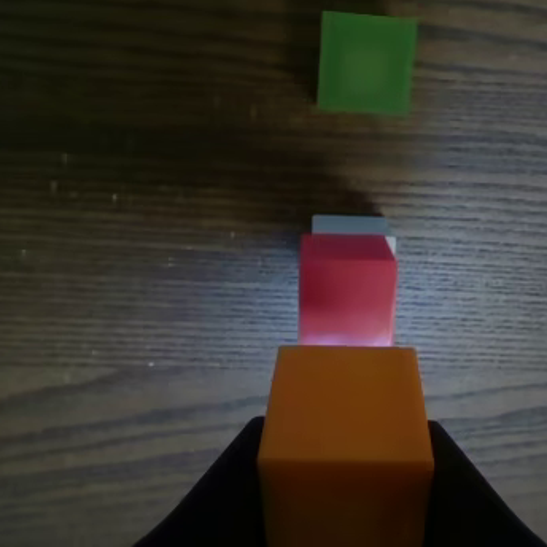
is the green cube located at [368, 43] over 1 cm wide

yes

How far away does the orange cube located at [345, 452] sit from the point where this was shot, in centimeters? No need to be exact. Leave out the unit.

8

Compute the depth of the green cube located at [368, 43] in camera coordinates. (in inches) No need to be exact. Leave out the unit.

6

